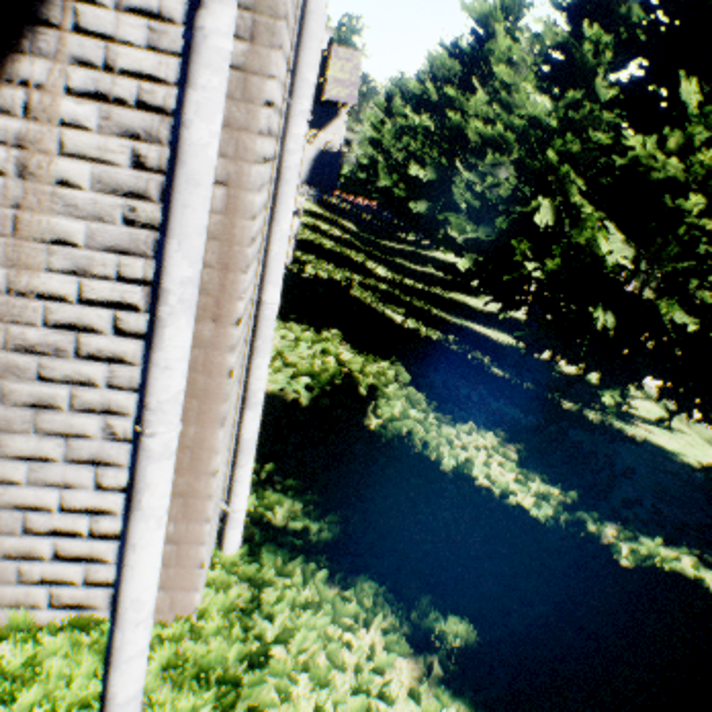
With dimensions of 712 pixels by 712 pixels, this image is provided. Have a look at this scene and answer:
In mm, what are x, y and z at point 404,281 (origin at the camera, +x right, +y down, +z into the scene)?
(1715, -2557, 21819)

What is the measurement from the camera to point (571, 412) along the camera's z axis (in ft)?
32.0

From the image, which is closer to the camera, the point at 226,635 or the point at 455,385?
the point at 226,635

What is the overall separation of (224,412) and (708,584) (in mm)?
4129

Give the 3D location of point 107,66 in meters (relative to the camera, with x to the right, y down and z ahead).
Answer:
(-0.94, -1.14, 2.64)

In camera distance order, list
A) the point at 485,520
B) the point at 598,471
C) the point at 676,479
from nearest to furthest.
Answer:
1. the point at 485,520
2. the point at 598,471
3. the point at 676,479

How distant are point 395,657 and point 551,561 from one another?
174 cm

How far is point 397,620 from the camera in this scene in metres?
3.71

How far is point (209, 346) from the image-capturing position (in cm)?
301

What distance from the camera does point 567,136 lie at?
587 inches

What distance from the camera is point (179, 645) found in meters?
3.22

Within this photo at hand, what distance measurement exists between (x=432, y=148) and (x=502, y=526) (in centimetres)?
2827

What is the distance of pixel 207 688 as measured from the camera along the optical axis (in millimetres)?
3036

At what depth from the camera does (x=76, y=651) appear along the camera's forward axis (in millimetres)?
3083

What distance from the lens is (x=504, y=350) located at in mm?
14057

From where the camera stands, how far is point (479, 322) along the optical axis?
1737 centimetres

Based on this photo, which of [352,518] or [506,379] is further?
[506,379]

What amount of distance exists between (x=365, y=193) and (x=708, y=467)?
190 ft

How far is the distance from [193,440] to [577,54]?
15095 mm

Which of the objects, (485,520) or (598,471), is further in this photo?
(598,471)

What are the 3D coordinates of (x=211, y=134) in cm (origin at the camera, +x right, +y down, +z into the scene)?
(-35, -57, 169)

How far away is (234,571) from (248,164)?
2.20 meters

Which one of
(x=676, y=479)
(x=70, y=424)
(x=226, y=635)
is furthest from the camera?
(x=676, y=479)
